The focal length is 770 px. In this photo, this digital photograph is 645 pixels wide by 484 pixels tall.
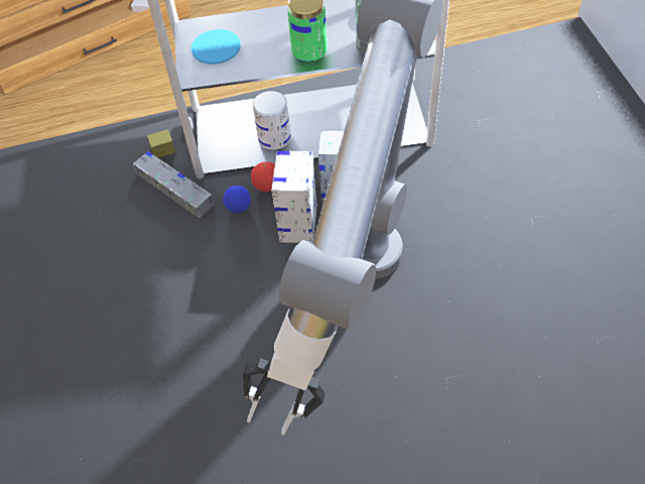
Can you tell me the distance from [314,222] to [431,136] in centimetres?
31.9

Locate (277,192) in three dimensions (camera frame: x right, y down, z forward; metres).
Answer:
(-0.082, -0.092, 1.403)

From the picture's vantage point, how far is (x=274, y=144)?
165.2 centimetres

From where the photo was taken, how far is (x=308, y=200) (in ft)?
4.644

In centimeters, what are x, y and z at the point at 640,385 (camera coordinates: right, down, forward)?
(54.1, 24.5, 132.8)

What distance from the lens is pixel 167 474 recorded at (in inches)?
50.03

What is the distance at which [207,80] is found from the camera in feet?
4.764

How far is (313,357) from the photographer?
1.079 meters

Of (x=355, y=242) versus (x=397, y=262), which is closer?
(x=355, y=242)

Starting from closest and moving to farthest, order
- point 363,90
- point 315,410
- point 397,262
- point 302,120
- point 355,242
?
point 355,242, point 363,90, point 315,410, point 397,262, point 302,120

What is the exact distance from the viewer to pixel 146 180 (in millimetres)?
1643

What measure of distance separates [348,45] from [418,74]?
0.352 m

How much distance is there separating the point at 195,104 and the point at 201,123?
50 mm

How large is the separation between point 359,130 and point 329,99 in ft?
2.302

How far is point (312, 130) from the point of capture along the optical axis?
66.84 inches

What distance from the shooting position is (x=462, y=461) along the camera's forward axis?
1.264 metres

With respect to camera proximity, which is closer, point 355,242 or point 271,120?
point 355,242
